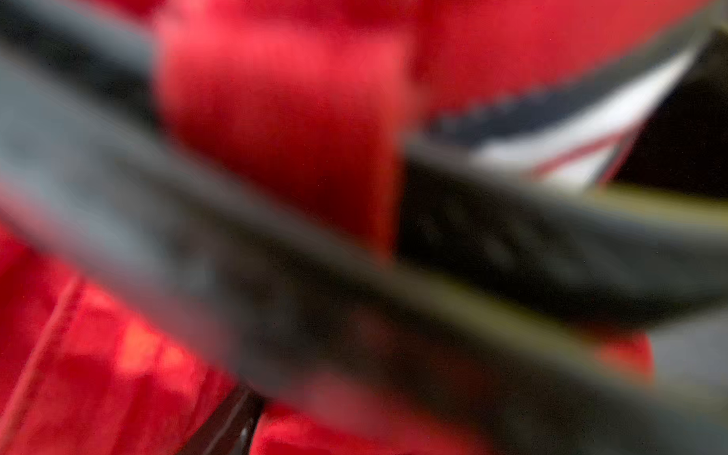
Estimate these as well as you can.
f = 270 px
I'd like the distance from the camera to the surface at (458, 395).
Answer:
8.0 cm
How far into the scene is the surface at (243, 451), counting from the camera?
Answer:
6.4 cm
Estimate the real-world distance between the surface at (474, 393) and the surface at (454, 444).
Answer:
2.5 cm
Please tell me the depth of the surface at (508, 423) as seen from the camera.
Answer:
7.2 cm
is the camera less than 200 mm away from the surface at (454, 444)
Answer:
yes
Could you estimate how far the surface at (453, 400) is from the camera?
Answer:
8.1 cm
